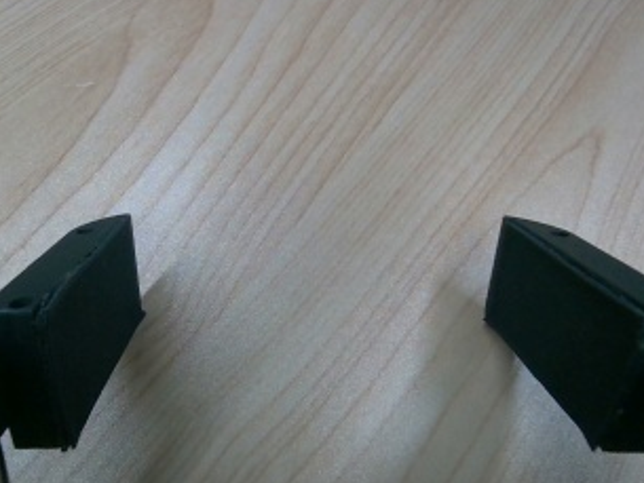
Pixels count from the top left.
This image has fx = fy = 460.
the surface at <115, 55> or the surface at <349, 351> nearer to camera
The surface at <349, 351>
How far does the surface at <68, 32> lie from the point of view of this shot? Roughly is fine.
Roughly 14 centimetres
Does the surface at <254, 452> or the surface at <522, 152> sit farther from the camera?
The surface at <522, 152>
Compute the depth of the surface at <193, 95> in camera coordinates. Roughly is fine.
Roughly 13 centimetres
